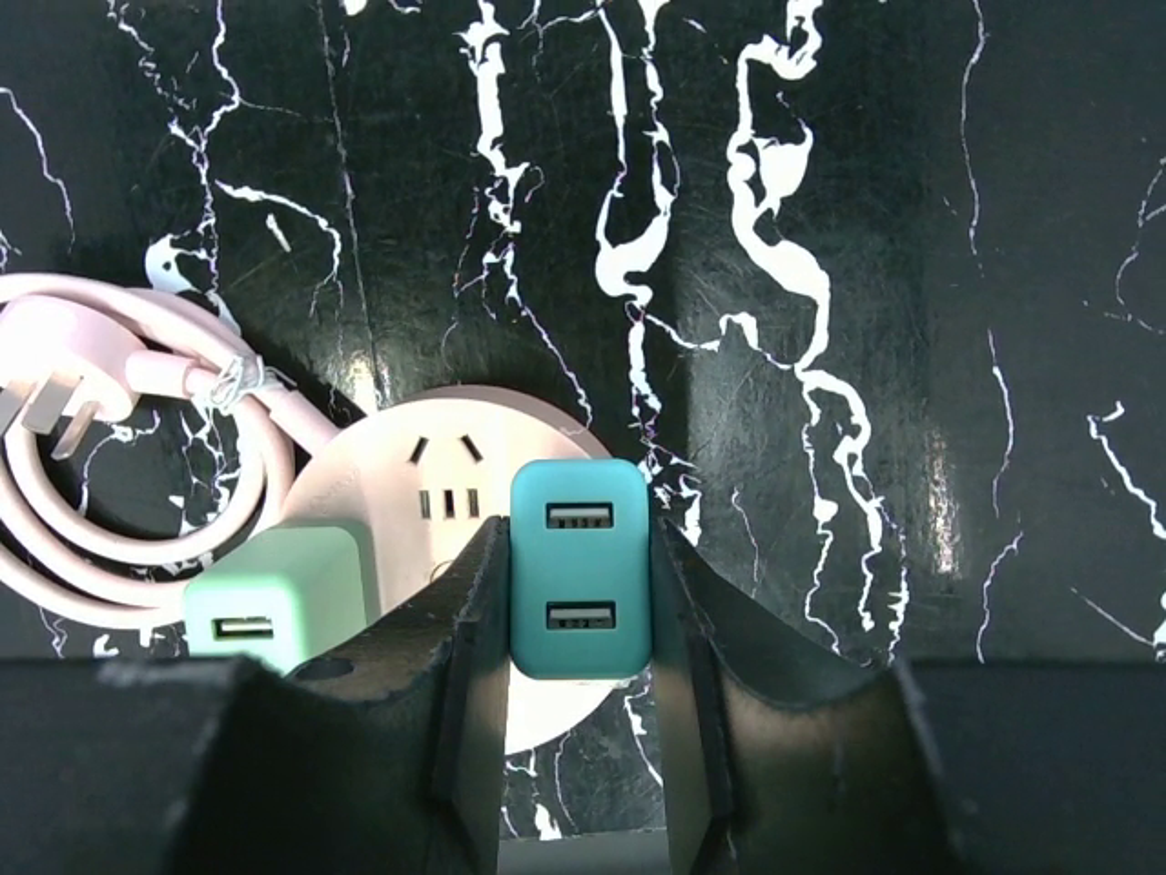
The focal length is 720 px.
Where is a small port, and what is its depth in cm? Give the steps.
Pixel: (560, 514)
Edges: (547, 515), (613, 515)
Span in the image = 613 - 547 = 66 px
True span ~ 1.2 cm
Depth = focal length * true span / span in the image = 720 * 1.2 / 66 = 13.1 cm
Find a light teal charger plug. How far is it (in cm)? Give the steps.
Pixel: (580, 600)
Edges: (581, 460), (581, 679)
Span in the image = 679 - 460 = 219 px
True span ~ 3.9 cm
Depth = focal length * true span / span in the image = 720 * 3.9 / 219 = 12.8 cm
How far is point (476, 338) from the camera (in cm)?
20.5
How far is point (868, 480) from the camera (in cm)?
20.8
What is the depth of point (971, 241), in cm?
19.6
